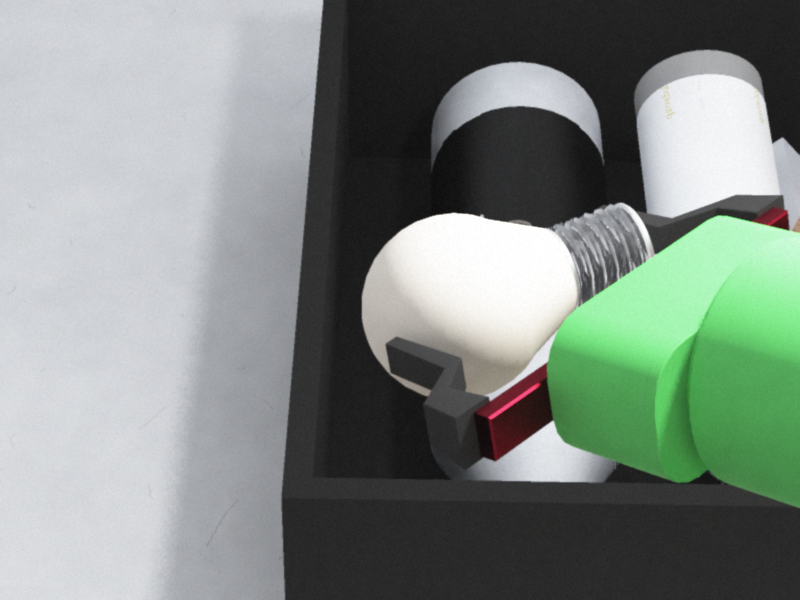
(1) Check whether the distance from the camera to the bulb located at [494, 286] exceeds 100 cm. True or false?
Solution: false
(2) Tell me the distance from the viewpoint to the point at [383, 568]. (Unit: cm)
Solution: 84.8 cm
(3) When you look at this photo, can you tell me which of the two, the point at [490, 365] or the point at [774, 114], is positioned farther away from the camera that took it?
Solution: the point at [774, 114]
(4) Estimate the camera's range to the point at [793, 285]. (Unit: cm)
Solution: 51.9 cm
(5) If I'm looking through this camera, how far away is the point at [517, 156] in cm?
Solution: 104.4 cm
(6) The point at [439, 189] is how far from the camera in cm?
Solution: 106.7 cm
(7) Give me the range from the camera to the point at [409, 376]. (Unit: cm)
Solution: 57.9 cm
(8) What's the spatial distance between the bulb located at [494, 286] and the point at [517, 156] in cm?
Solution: 46.9 cm
